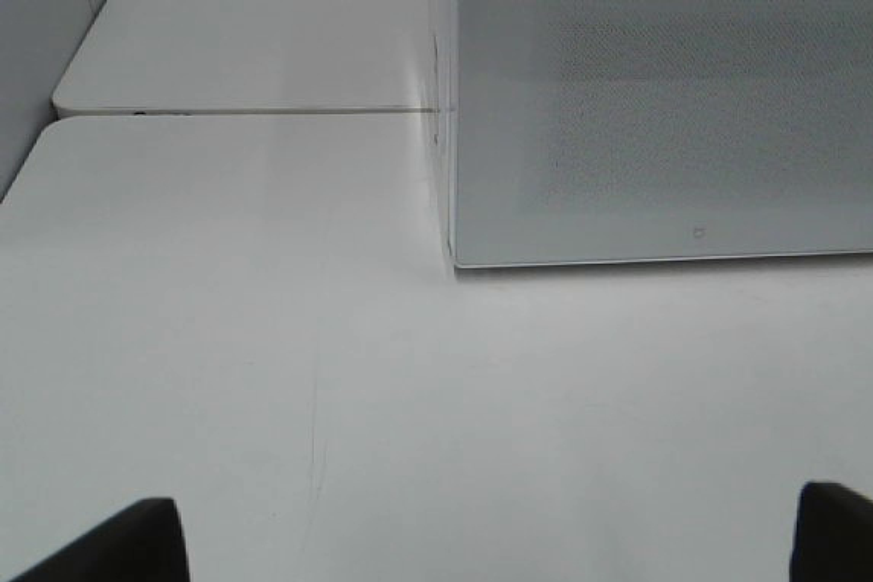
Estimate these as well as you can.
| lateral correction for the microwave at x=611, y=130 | Right |
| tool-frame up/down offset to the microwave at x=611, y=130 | 2.3 cm up |
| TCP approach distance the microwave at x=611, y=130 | 39.2 cm |
